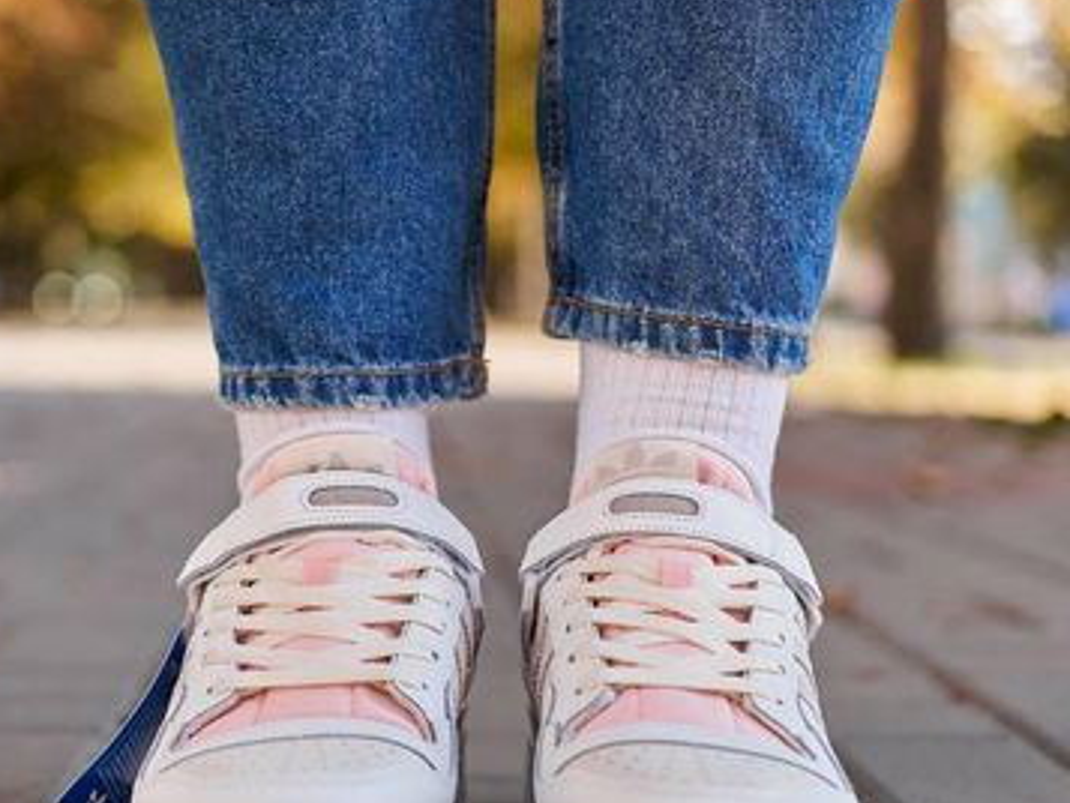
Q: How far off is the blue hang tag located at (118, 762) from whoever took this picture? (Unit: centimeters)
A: roughly 113.8 cm
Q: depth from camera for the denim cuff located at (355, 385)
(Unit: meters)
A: roughly 1.147 m
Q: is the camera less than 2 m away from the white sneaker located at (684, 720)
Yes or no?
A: yes
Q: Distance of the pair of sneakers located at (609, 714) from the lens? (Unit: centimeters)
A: roughly 107.8 cm
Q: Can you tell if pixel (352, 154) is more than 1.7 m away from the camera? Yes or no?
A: no
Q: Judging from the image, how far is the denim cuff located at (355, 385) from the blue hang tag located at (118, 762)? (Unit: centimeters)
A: roughly 14.8 cm
